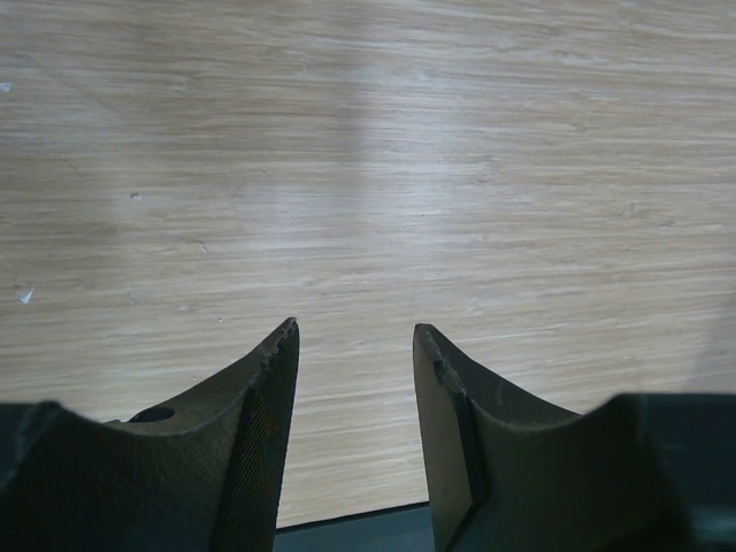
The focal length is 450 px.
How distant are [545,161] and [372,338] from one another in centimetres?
14.2

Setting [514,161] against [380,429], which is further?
[380,429]

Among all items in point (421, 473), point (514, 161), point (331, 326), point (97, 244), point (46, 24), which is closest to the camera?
point (46, 24)

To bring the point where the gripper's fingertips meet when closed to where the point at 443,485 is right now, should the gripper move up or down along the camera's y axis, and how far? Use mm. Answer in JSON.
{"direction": "down", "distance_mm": 26}

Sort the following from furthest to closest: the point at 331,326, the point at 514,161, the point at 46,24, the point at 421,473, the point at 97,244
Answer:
the point at 421,473 → the point at 331,326 → the point at 514,161 → the point at 97,244 → the point at 46,24

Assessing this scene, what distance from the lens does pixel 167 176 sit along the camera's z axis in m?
0.204

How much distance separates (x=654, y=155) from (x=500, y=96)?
0.360 feet

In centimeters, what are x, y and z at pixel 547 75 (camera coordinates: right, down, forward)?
(8.9, -10.1, 22.3)

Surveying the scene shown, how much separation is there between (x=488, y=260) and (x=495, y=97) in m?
0.092

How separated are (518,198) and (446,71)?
0.082 meters

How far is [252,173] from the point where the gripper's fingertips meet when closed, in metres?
0.106

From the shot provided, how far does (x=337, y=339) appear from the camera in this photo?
0.888 feet

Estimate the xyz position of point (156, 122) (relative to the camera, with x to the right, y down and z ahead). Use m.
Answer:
(-0.091, -0.067, 0.193)

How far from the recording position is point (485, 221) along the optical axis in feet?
0.838

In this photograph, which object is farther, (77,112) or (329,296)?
(329,296)

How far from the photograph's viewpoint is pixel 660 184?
271 mm

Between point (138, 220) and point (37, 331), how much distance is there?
81 mm

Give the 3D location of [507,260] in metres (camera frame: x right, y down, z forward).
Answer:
(0.084, -0.011, 0.272)

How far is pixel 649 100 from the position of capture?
0.242 metres

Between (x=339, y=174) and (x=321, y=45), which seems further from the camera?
(x=339, y=174)

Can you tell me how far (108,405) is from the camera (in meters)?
0.255

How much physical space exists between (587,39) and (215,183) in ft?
0.633

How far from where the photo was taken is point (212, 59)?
18.6 cm

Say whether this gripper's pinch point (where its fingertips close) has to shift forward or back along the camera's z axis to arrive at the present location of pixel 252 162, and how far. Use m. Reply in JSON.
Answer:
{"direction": "forward", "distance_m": 0.061}

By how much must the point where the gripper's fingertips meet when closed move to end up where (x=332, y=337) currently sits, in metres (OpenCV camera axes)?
(-0.018, 0.017, 0.120)

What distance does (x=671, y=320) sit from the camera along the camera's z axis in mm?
334

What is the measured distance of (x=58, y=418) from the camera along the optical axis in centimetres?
3.5
